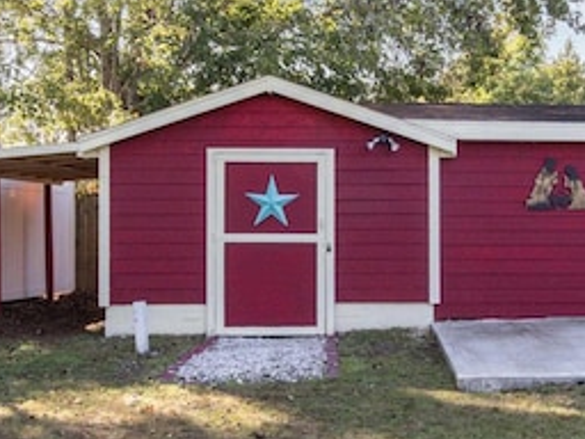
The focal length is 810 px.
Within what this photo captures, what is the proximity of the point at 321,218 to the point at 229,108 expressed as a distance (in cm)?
142

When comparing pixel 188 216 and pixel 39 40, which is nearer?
pixel 188 216

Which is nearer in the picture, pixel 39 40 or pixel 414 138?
pixel 414 138

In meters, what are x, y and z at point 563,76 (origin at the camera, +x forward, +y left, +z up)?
(28.45, -9.81, 5.17)

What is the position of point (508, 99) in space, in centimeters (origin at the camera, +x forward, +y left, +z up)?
(2438, -667, 369)

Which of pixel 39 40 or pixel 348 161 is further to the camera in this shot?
pixel 39 40

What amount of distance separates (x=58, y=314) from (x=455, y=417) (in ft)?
24.0

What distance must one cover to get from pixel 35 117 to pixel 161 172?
7.17m

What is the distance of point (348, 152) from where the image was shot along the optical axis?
26.9 ft

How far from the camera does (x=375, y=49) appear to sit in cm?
1316

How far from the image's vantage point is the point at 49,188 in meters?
12.3

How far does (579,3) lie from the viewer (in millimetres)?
13441

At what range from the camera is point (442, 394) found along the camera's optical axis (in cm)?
532

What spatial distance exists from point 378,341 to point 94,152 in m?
3.40

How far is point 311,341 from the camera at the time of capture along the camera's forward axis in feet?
25.6

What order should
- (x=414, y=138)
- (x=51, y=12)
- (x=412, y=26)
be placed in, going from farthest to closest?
(x=51, y=12)
(x=412, y=26)
(x=414, y=138)

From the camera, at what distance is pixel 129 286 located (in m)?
8.36

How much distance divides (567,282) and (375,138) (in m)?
2.53

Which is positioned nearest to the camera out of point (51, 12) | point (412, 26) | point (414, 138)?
point (414, 138)

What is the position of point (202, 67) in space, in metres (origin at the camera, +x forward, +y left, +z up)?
(13.91, 1.47, 2.54)

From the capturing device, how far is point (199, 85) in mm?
13958

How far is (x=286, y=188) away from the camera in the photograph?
26.9 feet

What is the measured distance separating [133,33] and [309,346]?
8223 mm
